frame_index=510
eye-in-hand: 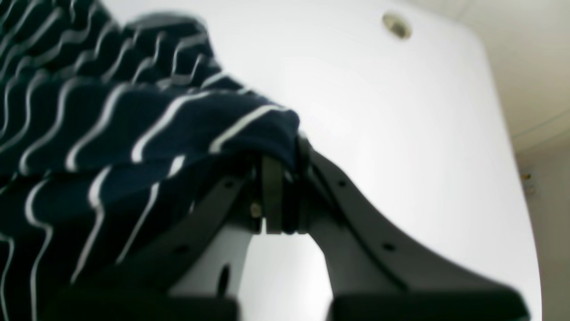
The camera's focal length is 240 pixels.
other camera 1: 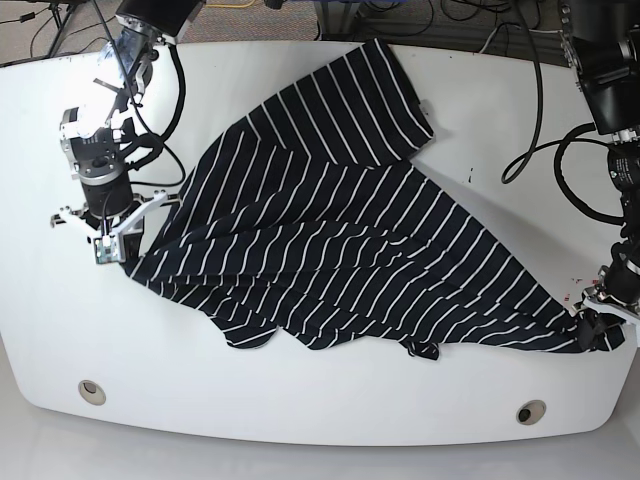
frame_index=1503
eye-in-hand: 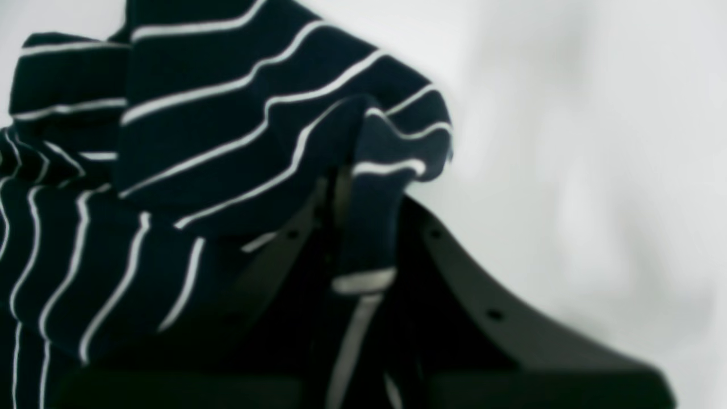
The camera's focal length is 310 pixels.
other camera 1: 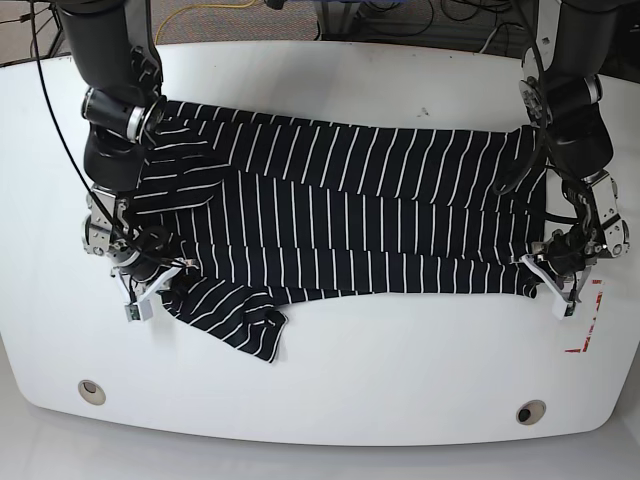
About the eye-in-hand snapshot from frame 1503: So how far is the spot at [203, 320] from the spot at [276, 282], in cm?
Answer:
~1.5 cm
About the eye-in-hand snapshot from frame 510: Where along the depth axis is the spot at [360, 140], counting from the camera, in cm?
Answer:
~32.9 cm
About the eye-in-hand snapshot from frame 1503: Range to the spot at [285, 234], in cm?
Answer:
~8.4 cm
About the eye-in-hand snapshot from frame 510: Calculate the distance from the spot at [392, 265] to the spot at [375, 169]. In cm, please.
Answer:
~28.3 cm
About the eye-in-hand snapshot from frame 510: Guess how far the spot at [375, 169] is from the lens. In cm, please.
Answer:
~31.8 cm
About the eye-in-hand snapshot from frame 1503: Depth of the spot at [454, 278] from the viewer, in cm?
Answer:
~6.8 cm
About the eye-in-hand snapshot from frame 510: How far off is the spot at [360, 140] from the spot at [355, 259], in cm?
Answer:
~28.4 cm
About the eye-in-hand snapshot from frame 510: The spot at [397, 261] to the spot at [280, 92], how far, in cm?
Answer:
~29.0 cm
